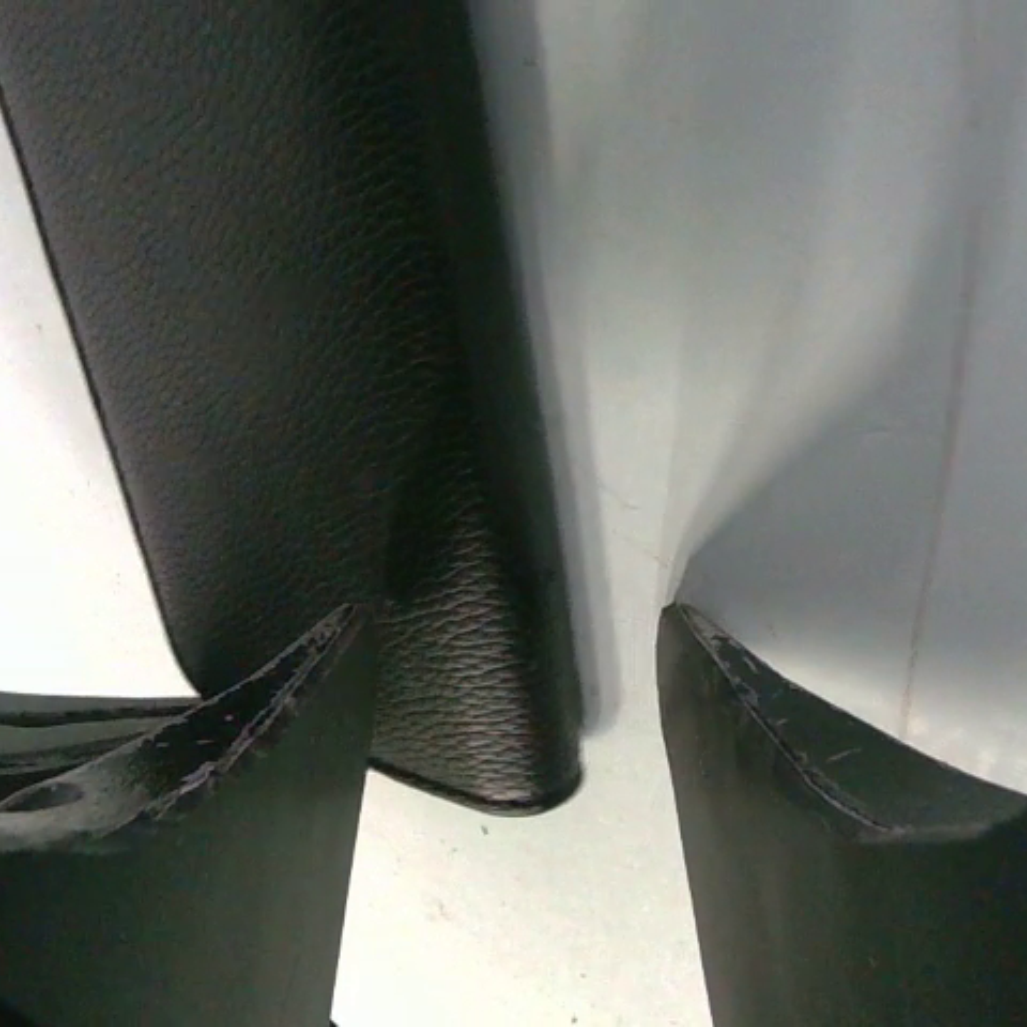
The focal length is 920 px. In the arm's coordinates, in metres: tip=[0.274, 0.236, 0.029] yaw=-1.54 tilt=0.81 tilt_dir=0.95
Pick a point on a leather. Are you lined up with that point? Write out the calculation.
Leather: at (251, 144)
Where the gripper would land if it went straight down: (552, 601)
Error right in the picture: about -0.052 m
Error up in the picture: about 0.072 m
Picture right, in the arm's axes = (cos(yaw), sin(yaw)) = (cos(-1.54), sin(-1.54)) = (0.031, -1.000)
Picture up, in the arm's axes = (-sin(yaw), cos(yaw)) = (1.000, 0.031)
Move = error right * picture right + error up * picture up = -0.052 * (0.031, -1.000) + 0.072 * (1.000, 0.031) = (0.070, 0.054) m
New position = tip + move = (0.274, 0.236) + (0.070, 0.054) = (0.344, 0.290) m
Length of the move = sqrt(0.070^2 + 0.054^2) = 0.088 m
Lined up (within 0.02 m)? 0.088 >= 0.02, so no
